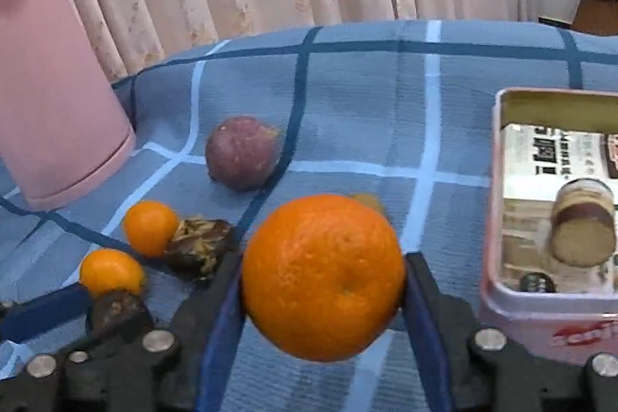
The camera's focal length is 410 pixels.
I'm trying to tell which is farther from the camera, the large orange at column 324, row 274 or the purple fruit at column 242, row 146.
The purple fruit.

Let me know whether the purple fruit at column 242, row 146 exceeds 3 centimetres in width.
Yep.

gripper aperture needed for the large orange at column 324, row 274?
About 4.3 centimetres.

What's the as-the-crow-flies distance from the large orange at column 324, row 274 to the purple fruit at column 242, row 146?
About 17.1 centimetres.

